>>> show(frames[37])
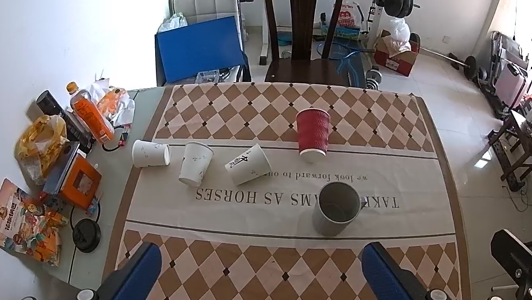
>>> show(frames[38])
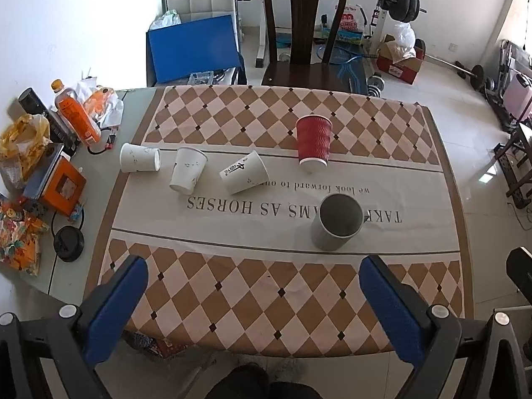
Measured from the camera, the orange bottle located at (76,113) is 21.9 in away.
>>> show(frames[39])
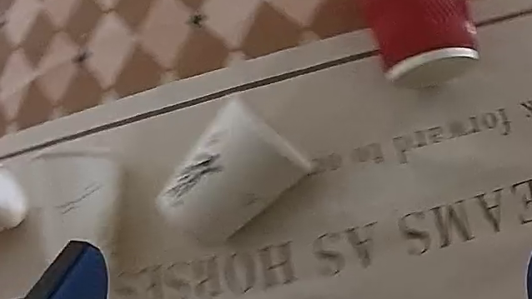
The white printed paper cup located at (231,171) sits 12.8 in from the camera.
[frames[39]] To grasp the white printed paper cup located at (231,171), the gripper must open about 2.6 in.
